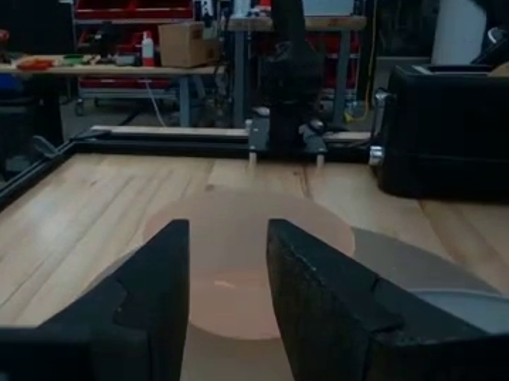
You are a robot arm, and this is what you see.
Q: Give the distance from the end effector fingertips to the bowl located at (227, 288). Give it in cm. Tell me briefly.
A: About 30.7 centimetres.
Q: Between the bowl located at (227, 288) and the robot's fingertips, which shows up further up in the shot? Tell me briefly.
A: The robot's fingertips are further up in the shot.
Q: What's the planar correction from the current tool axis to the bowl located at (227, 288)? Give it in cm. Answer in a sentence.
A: Shift 1.8 centimetres right and 18.4 centimetres down.
